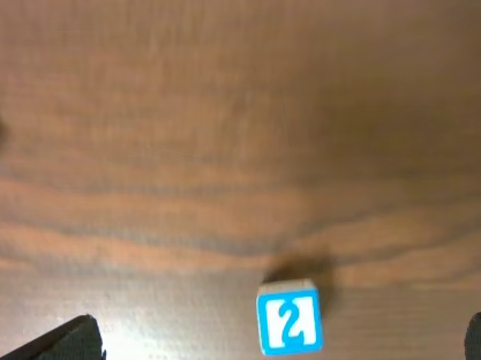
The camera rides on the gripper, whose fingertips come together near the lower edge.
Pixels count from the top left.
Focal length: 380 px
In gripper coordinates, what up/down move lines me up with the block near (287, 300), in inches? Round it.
2 inches down.
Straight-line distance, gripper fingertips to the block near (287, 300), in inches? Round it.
About 3 inches.
